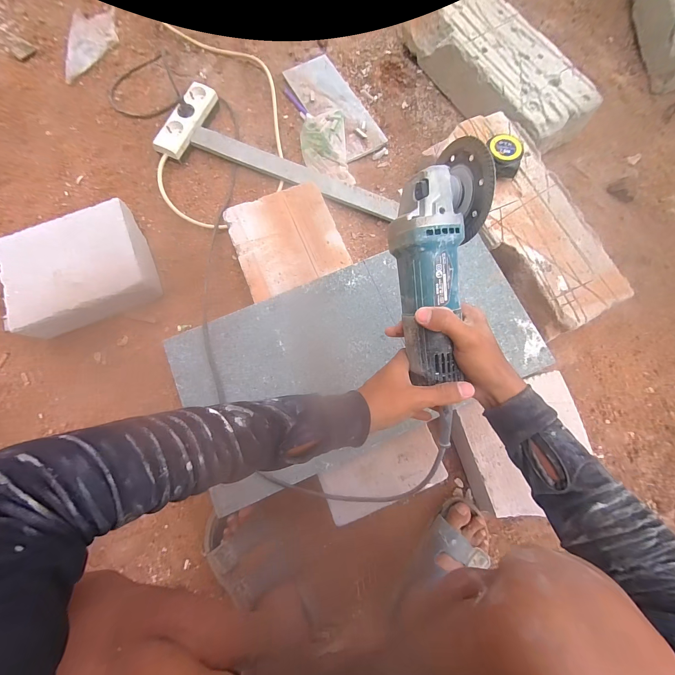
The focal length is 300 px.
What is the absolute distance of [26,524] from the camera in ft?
0.50

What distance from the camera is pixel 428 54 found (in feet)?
2.38

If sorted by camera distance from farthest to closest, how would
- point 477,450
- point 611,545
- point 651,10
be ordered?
point 651,10, point 477,450, point 611,545

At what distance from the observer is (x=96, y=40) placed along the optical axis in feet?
2.51

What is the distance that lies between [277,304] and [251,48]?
78.5cm

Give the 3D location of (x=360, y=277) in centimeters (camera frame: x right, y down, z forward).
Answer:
(4.2, -11.0, 53.9)

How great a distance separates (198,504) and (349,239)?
1.994 ft

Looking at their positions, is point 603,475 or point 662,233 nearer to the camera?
point 603,475

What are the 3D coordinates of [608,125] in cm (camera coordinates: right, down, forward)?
(69.9, -54.7, 76.5)

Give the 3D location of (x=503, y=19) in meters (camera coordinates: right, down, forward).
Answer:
(0.386, -0.740, 0.691)

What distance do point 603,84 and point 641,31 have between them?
24.4 centimetres

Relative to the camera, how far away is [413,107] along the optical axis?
74.4cm

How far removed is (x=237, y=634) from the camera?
299mm

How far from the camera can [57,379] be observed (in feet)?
2.06

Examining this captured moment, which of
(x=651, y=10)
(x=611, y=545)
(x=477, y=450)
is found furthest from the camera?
(x=651, y=10)

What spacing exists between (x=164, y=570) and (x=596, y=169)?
1.29 metres

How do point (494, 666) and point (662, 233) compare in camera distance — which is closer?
point (494, 666)

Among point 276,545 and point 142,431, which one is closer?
point 142,431

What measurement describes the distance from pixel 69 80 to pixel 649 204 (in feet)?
4.93

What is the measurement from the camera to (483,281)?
537 mm

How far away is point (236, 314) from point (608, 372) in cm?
74.9

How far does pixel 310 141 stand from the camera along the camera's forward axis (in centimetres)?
71.3

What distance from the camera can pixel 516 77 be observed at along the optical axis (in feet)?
2.12
